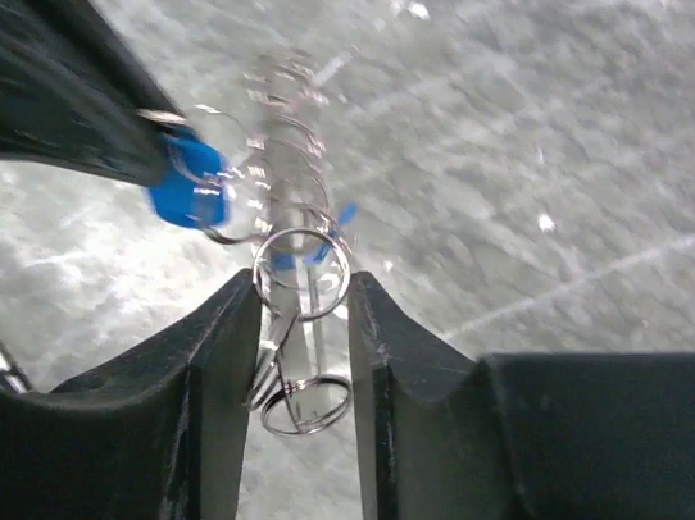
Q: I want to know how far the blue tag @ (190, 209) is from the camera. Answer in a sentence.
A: The camera is separated from the blue tag @ (190, 209) by 14.8 cm.
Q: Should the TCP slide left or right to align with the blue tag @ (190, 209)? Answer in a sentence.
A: In the photo, the blue tag @ (190, 209) is found to the left of the gripper.
